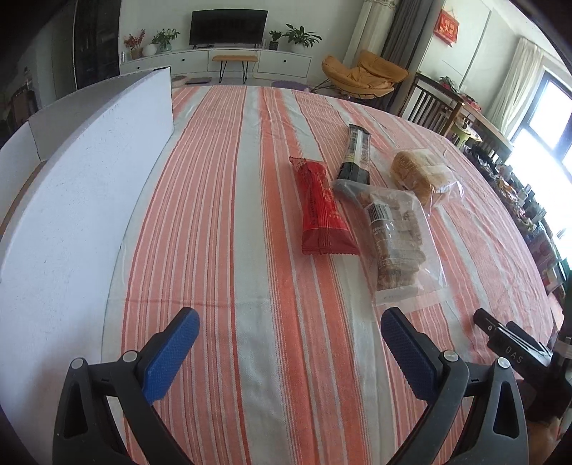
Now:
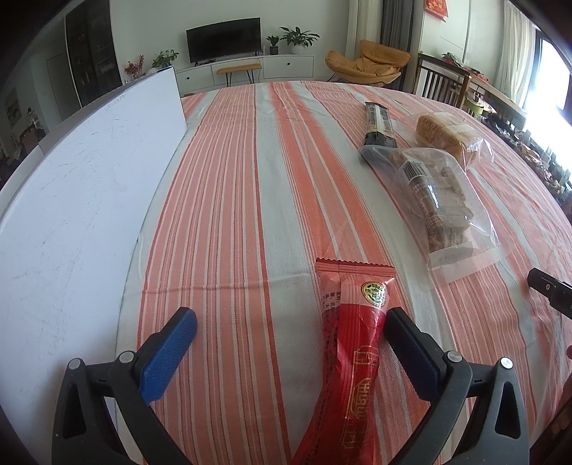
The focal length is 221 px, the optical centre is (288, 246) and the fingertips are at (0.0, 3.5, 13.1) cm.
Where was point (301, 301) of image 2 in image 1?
[261, 323]
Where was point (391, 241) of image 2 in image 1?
[344, 277]
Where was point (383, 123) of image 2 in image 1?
[361, 153]
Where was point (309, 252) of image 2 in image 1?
[271, 280]
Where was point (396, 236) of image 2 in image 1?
[349, 273]
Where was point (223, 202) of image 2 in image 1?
[201, 219]
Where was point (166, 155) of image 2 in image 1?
[151, 157]
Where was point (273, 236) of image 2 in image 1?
[242, 261]
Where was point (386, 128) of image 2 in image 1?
[363, 159]
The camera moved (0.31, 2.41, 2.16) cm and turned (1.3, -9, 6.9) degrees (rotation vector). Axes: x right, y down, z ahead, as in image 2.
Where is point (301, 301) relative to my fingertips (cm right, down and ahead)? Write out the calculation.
In image 1: (261, 323)
Lens distortion: too large to triangulate
Estimated depth ≈ 11.8 cm
Right of the camera ≈ 0.7 cm
Down from the camera ≈ 3.1 cm
Offset = (right, down, depth) - fingertips = (0.7, 3.1, 11.8) - (0.0, 3.5, 13.1) = (0.7, -0.4, -1.3) cm
Between the fingers? yes
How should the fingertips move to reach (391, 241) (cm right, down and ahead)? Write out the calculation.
In image 1: (344, 277)
Lens distortion: small
Without the rotation = (344, 277) rotated by (-1.3, 9, -6.9) degrees = (387, 274)
Shift in y = 274 - 241 = 33 px
Pixels from centre = 274 - 246 = 28 px
Depth = (focal length · move down - pixels from centre · move ahead) / shift = (221 · 2.41 - 28 · 2.16) / 33 = (532.61 - 60.48) / 33 = 472.13 / 33 = 14.3 cm
Right of the camera ≈ 7.2 cm
Down from the camera ≈ -0.3 cm
Offset = (right, down, depth) - fingertips = (7.2, -0.3, 14.3) - (0.0, 3.5, 13.1) = (7.2, -3.8, 1.2) cm
Between the fingers? no
